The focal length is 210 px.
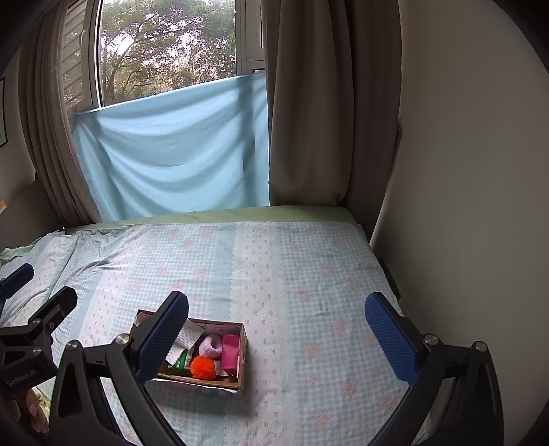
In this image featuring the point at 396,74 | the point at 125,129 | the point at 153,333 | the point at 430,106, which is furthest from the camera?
the point at 125,129

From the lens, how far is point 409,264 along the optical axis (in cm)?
74.5

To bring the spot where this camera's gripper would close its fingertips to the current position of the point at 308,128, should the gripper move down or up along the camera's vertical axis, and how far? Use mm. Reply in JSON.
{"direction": "up", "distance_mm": 463}

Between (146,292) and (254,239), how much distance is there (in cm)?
46.6

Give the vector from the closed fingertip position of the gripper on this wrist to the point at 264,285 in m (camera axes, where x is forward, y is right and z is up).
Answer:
(0.543, -0.032, -0.134)

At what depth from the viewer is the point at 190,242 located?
0.824 meters

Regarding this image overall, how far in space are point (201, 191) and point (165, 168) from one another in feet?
0.853

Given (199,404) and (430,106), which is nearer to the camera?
(199,404)

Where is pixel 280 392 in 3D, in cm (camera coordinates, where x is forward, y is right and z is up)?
(41.8, 1.5, -39.8)

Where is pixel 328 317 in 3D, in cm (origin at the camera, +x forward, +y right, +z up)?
(57.6, 15.9, -25.0)

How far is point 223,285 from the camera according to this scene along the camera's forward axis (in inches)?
26.48

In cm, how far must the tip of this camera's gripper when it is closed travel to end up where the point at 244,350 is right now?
43.2

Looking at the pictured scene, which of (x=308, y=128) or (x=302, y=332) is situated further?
(x=308, y=128)

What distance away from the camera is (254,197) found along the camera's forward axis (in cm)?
122.4

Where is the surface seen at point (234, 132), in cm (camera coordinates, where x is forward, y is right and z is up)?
(96.3, -20.2, 50.9)

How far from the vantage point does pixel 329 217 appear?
0.934 m

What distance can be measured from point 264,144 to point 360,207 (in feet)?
1.897

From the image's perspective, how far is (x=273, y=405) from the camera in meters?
0.389

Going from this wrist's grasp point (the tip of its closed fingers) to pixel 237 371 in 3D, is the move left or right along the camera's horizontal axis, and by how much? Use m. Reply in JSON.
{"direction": "left", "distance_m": 0.082}

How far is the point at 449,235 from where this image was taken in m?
0.512

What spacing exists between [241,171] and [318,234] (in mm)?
563

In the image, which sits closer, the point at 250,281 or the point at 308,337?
the point at 308,337

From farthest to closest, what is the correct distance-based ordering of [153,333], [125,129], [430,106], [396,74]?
1. [125,129]
2. [396,74]
3. [430,106]
4. [153,333]

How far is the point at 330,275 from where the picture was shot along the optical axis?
69.2cm

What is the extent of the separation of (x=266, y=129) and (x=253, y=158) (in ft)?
0.586

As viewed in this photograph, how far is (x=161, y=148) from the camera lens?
0.956 m

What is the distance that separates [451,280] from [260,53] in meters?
1.209
